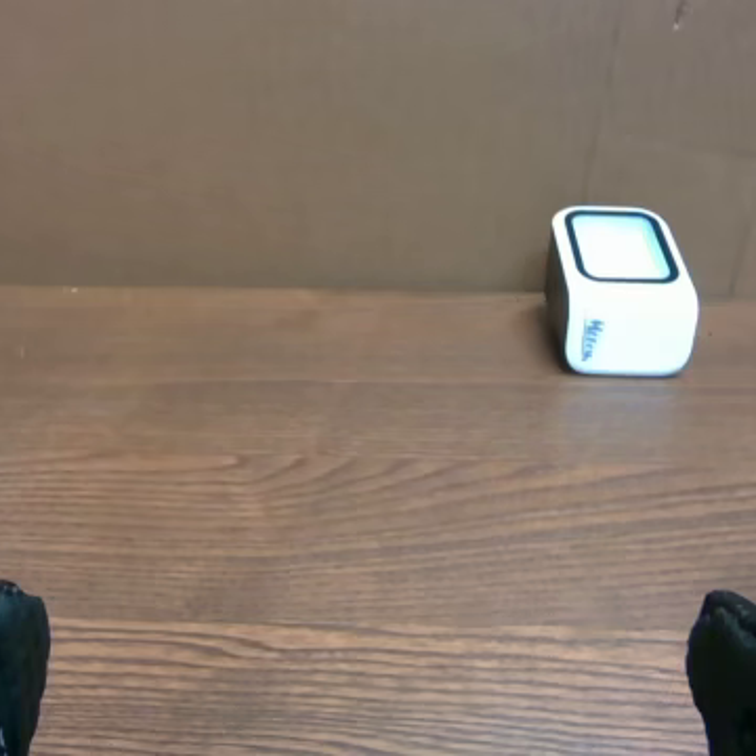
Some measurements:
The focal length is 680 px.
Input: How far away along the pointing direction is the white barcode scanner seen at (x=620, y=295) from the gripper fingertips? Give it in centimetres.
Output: 37.9
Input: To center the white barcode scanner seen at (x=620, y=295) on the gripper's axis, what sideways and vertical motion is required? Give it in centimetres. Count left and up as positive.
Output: [-18.0, -8.2]
